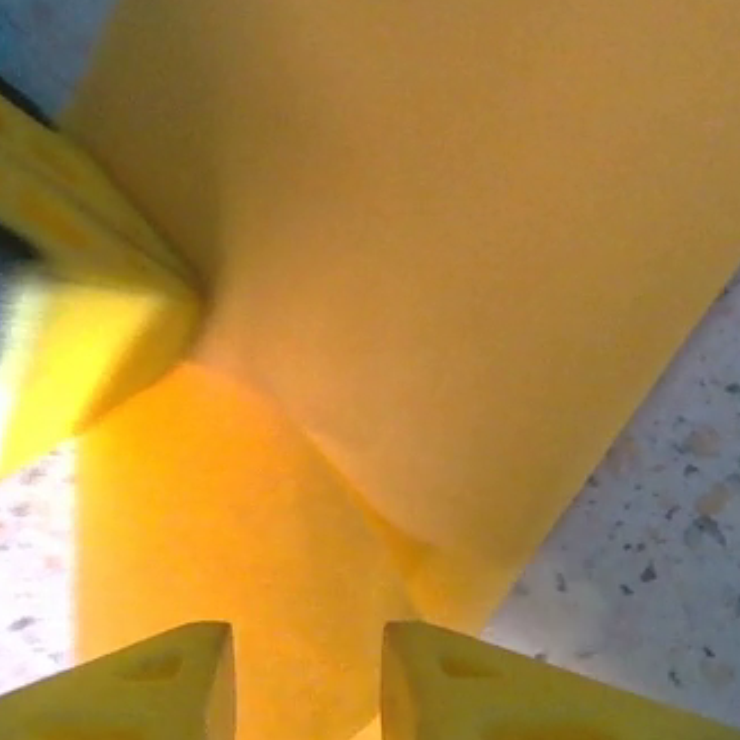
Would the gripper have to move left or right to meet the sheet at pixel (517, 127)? Right!
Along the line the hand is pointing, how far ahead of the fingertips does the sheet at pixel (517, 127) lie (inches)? The sheet at pixel (517, 127): 1.8 inches.
